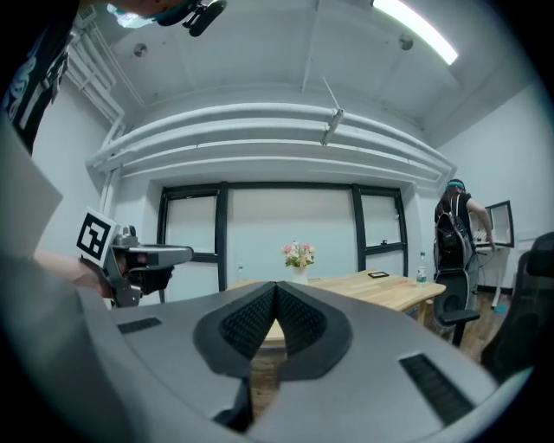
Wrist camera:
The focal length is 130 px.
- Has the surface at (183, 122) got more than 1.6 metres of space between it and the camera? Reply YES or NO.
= NO
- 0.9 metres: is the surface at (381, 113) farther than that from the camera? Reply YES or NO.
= YES
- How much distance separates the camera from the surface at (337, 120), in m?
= 0.82
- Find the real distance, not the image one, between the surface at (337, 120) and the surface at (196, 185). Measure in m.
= 1.67
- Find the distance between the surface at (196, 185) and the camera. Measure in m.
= 1.48
